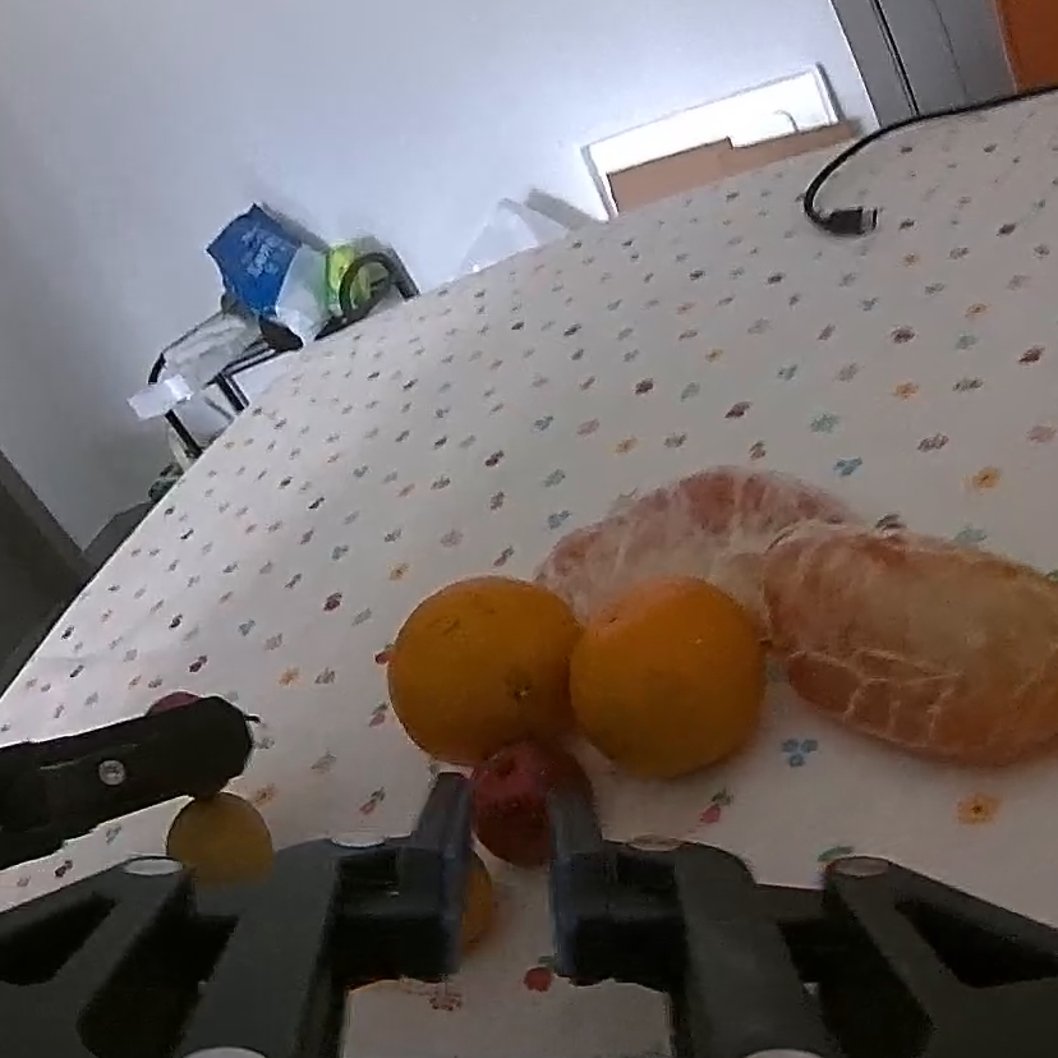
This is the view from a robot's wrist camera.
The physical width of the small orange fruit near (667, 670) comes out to 1.5 inches.
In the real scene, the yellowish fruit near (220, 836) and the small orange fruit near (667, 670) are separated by 4.4 inches, point to point.
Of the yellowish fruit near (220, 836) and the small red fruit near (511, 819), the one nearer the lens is the small red fruit.
